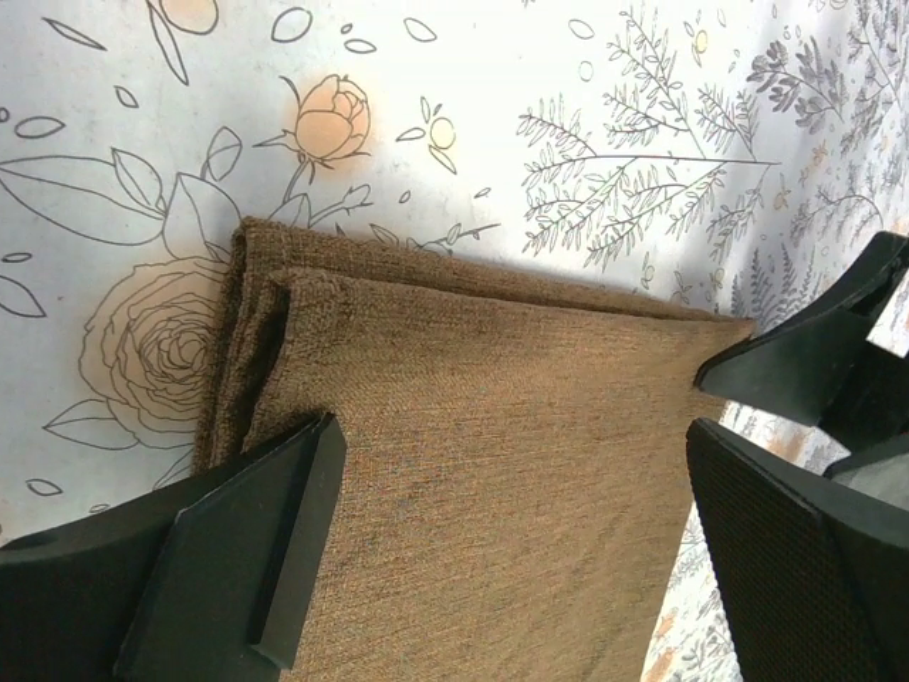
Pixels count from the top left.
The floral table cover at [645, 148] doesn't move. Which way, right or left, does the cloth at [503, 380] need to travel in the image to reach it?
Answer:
Right.
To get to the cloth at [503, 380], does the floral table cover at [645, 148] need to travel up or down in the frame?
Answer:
Down.
